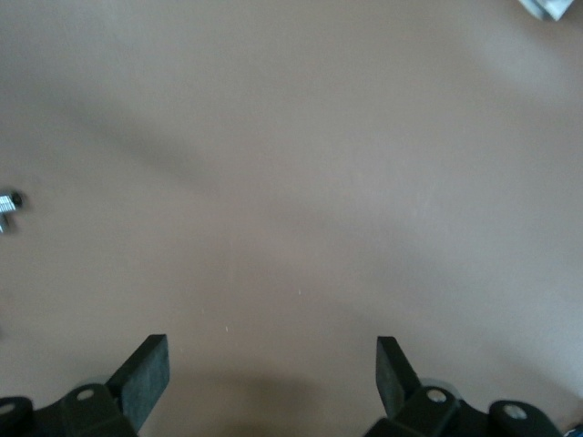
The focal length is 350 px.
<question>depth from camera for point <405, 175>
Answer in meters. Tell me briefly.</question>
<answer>About 0.390 m.</answer>
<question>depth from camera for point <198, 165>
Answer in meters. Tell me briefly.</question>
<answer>About 0.358 m.</answer>
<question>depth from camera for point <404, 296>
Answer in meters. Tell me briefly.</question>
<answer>About 0.433 m.</answer>
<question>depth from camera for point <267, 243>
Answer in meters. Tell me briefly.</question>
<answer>About 0.390 m.</answer>
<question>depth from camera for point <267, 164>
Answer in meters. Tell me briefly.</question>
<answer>About 0.367 m.</answer>
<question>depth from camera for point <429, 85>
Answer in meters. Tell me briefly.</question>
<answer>About 0.367 m.</answer>
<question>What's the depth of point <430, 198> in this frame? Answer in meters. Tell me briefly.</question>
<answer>Approximately 0.401 m.</answer>
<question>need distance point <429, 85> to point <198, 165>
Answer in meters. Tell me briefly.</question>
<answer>Somewhere around 0.254 m.</answer>
